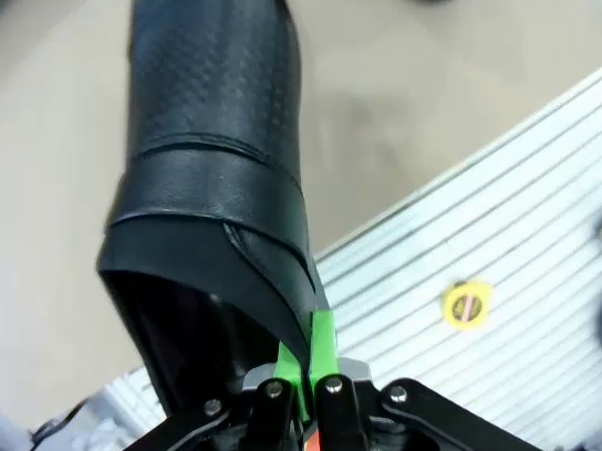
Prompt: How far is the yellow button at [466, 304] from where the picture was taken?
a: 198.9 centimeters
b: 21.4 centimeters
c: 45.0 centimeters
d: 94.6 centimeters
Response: c

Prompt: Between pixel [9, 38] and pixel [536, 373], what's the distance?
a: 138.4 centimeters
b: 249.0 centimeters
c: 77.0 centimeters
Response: c

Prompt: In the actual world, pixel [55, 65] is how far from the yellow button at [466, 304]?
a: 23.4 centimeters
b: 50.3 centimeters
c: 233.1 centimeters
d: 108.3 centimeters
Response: b

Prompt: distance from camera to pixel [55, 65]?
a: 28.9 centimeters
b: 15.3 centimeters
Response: a

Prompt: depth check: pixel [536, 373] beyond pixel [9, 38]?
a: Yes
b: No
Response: a

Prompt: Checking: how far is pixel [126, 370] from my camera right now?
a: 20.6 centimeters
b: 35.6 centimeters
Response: b

